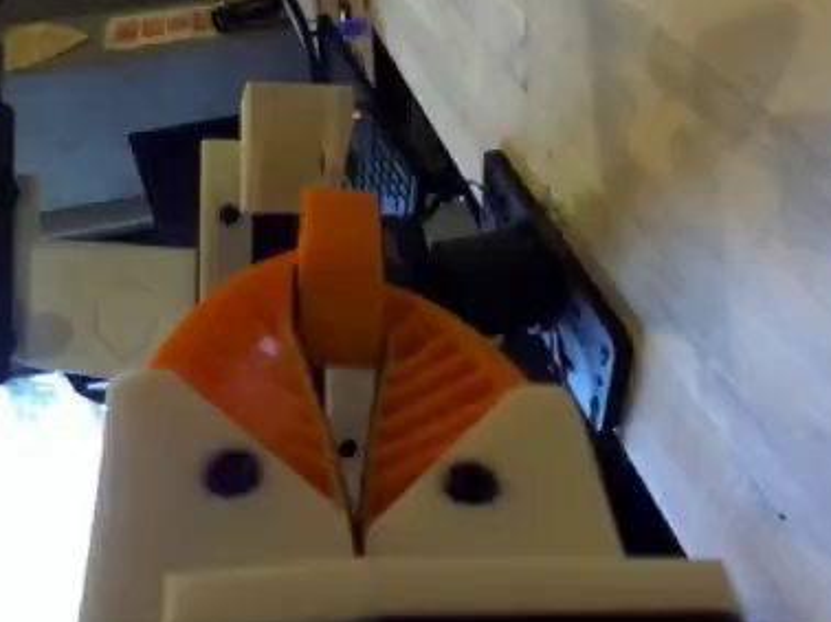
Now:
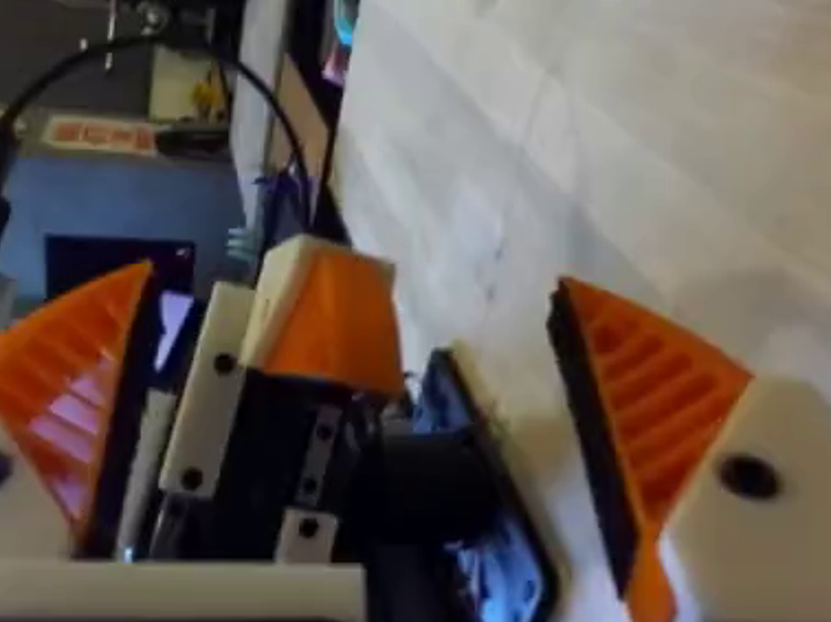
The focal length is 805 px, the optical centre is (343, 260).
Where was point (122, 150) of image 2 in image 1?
[181, 37]
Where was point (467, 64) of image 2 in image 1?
out of view
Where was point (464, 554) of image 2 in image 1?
[546, 335]
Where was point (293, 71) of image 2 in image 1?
out of view
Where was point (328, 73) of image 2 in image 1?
out of view
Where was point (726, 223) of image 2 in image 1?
out of view
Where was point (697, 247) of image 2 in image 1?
out of view
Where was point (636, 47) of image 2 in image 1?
out of view
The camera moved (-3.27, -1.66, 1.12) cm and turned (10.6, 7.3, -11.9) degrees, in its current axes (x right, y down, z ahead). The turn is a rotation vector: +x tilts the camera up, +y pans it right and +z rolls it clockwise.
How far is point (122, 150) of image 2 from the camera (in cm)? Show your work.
Match in image 1: (181, 37)
Lens distortion: small
Without the rotation = (181, 37) rotated by (-10.6, -7.3, 11.9) degrees = (114, 147)
Parallax in x = 114 - 122 = -8 px, too small to triangulate
Estimated depth ~ 316.8 cm
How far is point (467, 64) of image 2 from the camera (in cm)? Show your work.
Match in image 1: out of view, so can't triangulate
Estimated depth ~ 55.1 cm
